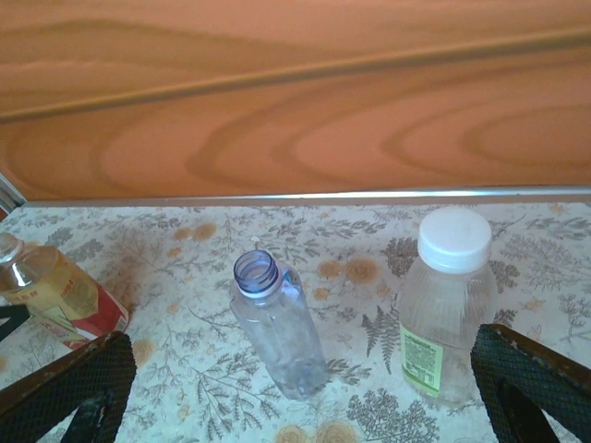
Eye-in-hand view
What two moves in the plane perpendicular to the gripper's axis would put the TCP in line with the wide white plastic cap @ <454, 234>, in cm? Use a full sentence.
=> The alignment correction needed for the wide white plastic cap @ <454, 234> in the gripper's frame is 8.7 cm to the right and 2.4 cm down.
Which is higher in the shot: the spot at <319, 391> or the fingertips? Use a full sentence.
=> The fingertips are higher in the shot.
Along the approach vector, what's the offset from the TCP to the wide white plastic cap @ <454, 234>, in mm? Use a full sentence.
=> The fingertips would draw even with the wide white plastic cap @ <454, 234> after a forward move of 107 mm.
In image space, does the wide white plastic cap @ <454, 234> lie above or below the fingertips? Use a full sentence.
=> The wide white plastic cap @ <454, 234> appears above the fingertips in the picture.
